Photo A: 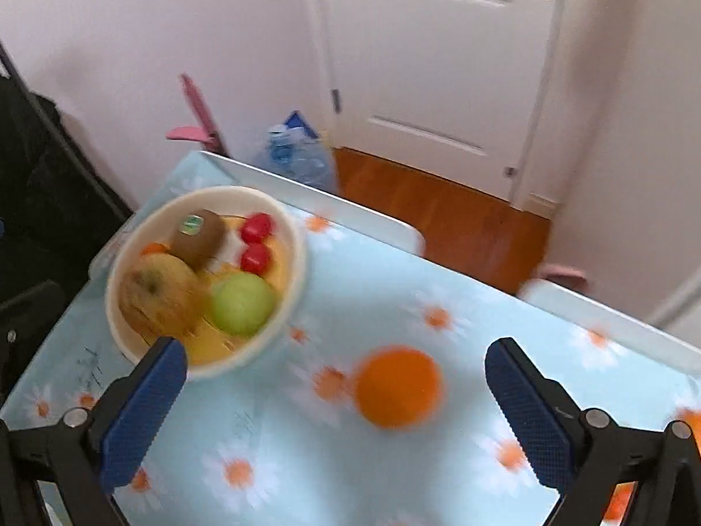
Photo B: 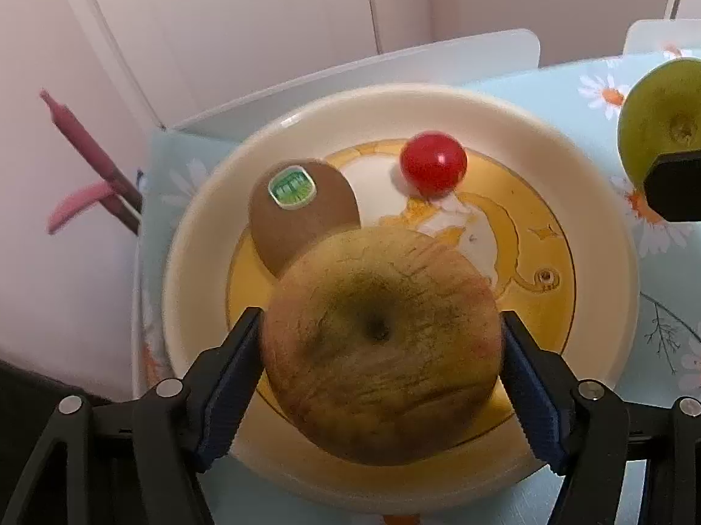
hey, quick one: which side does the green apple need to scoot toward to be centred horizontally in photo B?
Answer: Left.
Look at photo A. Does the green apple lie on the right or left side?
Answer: Left.
